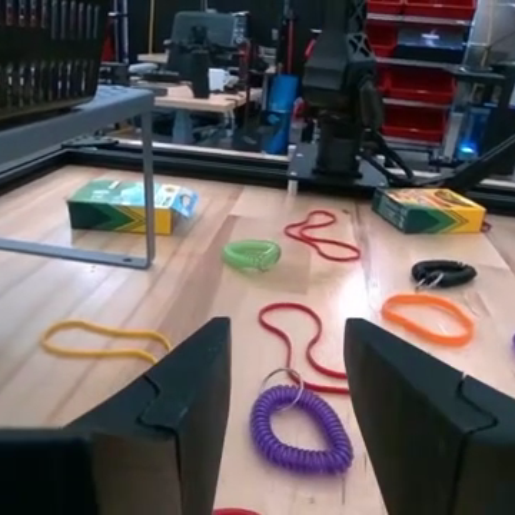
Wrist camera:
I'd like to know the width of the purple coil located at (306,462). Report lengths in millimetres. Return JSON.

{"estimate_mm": 45}

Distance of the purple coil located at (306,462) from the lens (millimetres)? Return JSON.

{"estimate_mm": 206}

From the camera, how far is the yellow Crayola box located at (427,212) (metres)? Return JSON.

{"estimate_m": 0.484}

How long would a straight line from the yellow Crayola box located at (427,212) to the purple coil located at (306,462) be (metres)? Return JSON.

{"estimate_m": 0.351}

